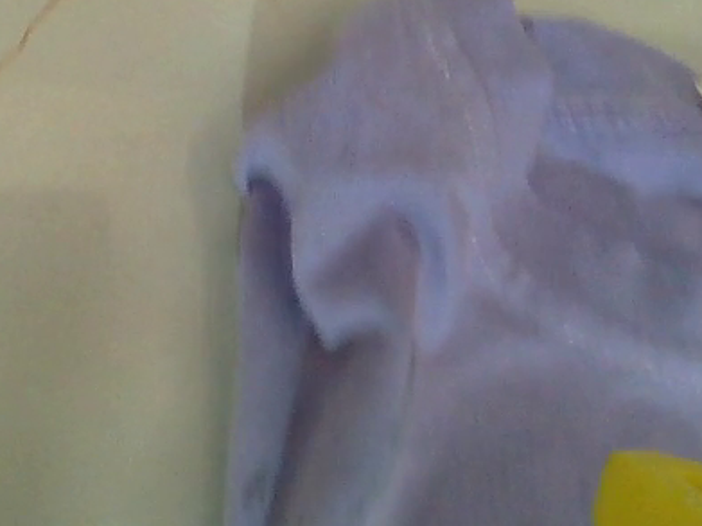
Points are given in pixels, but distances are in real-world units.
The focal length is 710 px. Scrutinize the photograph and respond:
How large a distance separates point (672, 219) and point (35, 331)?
0.125m

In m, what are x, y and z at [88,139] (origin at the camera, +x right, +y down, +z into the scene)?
(-0.048, -0.023, 0.125)

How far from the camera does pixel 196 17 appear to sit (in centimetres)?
13.3

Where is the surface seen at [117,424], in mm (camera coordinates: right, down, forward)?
(-43, 30, 128)

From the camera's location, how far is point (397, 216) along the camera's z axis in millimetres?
111

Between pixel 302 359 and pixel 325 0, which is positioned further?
pixel 325 0

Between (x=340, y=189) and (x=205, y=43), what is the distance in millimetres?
48

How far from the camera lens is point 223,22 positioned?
0.135m

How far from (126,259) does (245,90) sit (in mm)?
40

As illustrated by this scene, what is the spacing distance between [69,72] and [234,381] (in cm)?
6.6

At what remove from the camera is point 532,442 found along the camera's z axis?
0.440ft

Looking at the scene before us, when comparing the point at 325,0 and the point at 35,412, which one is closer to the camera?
the point at 35,412

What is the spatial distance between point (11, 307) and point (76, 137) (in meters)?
0.033

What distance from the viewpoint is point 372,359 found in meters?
0.115

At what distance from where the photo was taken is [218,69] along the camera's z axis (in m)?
0.135

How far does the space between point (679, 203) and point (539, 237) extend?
0.103 ft

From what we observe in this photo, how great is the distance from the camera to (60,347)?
0.405 ft

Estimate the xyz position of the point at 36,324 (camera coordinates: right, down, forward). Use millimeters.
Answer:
(-56, 11, 122)

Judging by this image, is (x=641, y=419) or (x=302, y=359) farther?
(x=641, y=419)

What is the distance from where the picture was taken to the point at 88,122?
0.124 meters

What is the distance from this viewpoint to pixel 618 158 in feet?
0.481
